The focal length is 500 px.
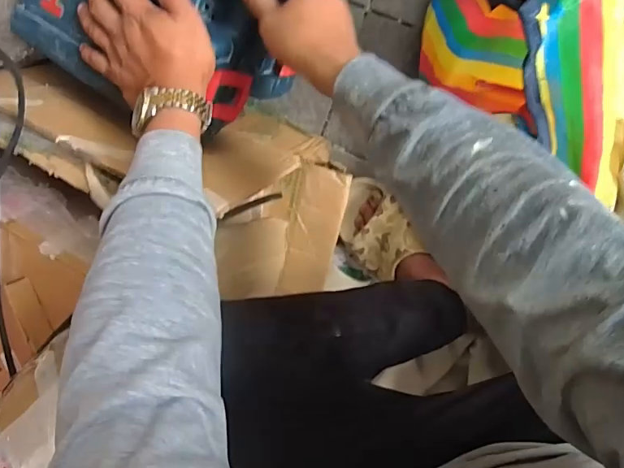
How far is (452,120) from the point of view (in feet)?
1.001

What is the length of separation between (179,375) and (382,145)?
0.195 m

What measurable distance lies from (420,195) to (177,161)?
0.581 feet

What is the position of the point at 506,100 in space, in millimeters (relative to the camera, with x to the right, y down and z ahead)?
(188, -126, 443)

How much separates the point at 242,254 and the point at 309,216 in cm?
14.1

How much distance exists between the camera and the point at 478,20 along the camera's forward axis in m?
0.426

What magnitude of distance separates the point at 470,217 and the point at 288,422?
0.278 m

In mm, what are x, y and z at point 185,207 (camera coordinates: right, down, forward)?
(-88, -18, 340)

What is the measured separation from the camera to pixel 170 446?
0.778ft

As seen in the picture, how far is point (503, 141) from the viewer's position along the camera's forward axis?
298 millimetres

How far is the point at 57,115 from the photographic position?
47.9 cm

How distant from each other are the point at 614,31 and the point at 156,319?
1.333 feet

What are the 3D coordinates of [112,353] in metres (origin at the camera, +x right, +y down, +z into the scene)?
(-0.111, 0.068, 0.258)

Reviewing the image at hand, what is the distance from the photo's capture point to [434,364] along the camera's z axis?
76.5 centimetres

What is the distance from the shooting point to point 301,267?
0.692 m

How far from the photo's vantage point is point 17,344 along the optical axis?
1.355 feet

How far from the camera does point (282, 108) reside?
28.59 inches
